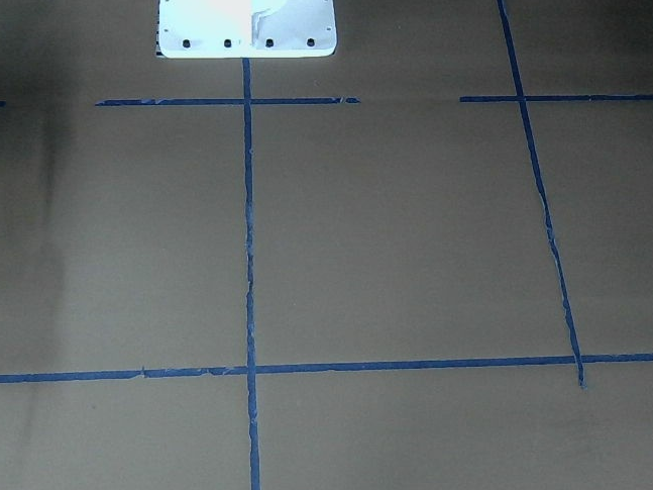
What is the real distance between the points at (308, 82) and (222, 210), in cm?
24.5
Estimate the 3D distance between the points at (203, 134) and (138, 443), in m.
0.429
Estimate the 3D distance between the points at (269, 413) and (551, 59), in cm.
69.0
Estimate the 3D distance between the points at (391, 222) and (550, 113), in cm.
30.8
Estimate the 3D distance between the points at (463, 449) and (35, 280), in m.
0.559
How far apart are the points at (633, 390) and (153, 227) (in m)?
0.631
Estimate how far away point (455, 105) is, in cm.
101.1
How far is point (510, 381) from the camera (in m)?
0.843
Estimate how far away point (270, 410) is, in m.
0.815
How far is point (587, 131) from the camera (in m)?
1.004
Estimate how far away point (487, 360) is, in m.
0.849
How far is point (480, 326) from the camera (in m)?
0.870
